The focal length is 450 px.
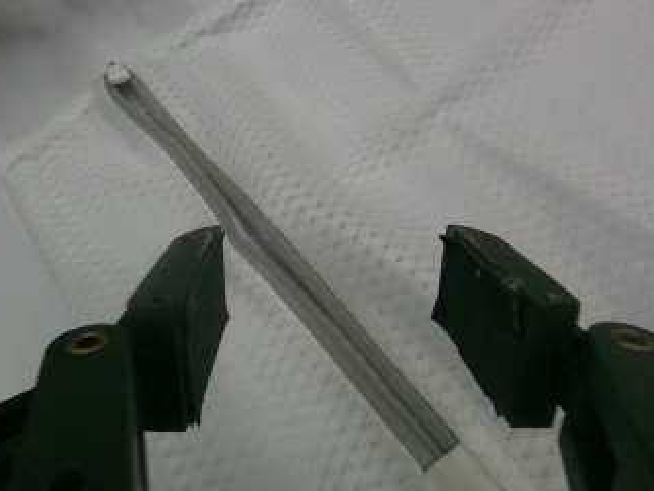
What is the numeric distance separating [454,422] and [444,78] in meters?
0.156

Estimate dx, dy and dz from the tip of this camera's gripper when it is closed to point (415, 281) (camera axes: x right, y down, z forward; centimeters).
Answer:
(2.9, 0.7, 5.4)

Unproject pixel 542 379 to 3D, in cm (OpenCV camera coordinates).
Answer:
(3.6, 2.3, 7.7)

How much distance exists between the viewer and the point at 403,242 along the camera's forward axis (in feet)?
0.581

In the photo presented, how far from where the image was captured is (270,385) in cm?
16.5

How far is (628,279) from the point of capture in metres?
0.167

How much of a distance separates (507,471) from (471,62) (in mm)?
180

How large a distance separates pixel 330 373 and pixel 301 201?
0.071 meters

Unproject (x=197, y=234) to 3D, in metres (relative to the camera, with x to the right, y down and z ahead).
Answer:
(-0.030, -0.003, 0.101)

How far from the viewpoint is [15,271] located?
0.656ft

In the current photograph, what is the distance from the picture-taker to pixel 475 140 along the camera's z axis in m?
0.202

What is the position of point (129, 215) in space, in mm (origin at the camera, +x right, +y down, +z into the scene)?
(-93, -14, 205)

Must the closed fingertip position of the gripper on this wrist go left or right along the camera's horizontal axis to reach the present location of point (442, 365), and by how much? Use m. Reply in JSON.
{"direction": "right", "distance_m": 0.037}

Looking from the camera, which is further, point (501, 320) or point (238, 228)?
point (238, 228)

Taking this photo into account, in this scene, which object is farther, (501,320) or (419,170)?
(419,170)

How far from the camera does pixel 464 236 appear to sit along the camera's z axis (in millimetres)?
98

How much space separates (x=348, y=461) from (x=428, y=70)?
18.0 centimetres

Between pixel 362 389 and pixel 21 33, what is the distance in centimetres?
30.4

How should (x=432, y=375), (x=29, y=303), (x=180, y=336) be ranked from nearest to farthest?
(x=180, y=336)
(x=432, y=375)
(x=29, y=303)

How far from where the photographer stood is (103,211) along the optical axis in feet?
0.683

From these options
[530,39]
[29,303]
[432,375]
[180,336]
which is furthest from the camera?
[530,39]

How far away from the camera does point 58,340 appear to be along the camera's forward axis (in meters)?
0.067

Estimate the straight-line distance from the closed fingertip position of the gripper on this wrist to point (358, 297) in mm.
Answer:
62

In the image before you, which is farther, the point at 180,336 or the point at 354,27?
the point at 354,27

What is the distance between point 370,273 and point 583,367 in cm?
10.4

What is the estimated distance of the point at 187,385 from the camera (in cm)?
7.2

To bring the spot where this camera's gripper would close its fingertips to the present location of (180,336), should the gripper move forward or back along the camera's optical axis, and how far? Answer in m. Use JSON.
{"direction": "back", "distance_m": 0.042}
